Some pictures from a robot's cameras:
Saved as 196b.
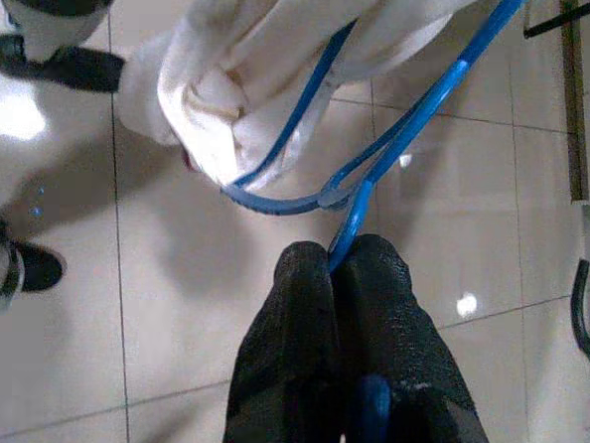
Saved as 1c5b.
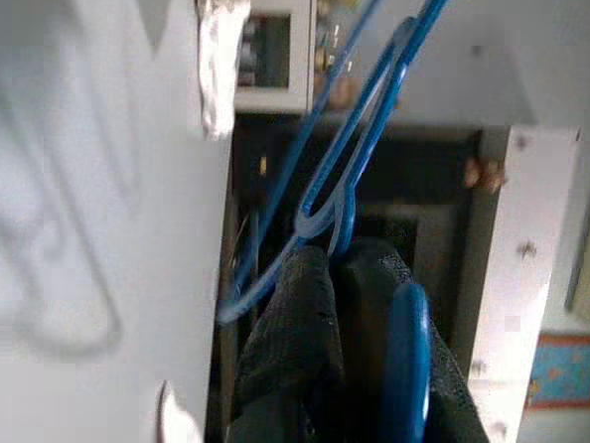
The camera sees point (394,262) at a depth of 7.9 cm.
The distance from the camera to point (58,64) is 21.9 cm.
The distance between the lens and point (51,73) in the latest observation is 21.2 cm.
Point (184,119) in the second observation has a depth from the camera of 52.0 cm.
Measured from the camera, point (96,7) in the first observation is 33.9 cm away.
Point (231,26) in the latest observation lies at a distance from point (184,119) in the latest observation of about 19.1 cm.
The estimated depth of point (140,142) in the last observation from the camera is 35.0 cm.
